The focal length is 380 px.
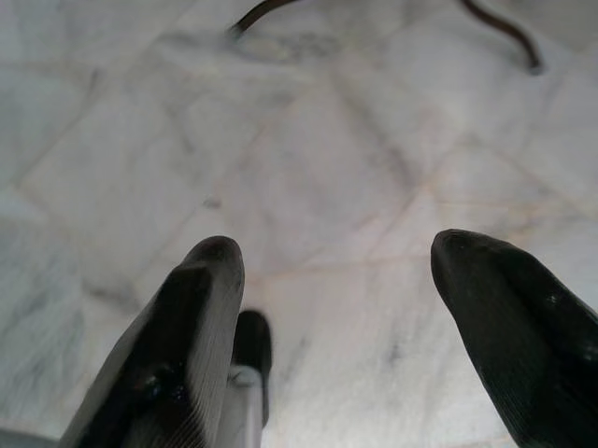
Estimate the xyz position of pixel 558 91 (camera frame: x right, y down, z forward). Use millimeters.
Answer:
(567, -279, 819)

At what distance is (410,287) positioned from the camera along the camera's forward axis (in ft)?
2.218

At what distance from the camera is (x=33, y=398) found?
24.96 inches

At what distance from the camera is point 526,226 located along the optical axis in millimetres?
748

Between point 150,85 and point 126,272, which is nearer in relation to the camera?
point 126,272

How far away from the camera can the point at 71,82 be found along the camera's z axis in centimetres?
82.1

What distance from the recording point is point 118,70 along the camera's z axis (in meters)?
0.824

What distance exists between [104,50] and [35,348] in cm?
62.2

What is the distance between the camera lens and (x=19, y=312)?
0.672m

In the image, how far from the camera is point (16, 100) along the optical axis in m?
0.818

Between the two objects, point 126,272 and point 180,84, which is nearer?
point 126,272

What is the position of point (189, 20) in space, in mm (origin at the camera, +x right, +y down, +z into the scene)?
(-242, -447, 845)

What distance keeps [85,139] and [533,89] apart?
3.172 ft

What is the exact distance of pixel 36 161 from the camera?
794 mm

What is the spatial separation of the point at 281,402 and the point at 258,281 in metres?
0.204

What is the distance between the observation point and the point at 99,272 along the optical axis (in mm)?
695

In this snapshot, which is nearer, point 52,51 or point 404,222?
point 404,222

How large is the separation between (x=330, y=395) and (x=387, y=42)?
728 mm

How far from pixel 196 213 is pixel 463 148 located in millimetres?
559

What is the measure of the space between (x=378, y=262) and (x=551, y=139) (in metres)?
0.480

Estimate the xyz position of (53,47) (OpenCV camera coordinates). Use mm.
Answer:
(-538, -382, 837)
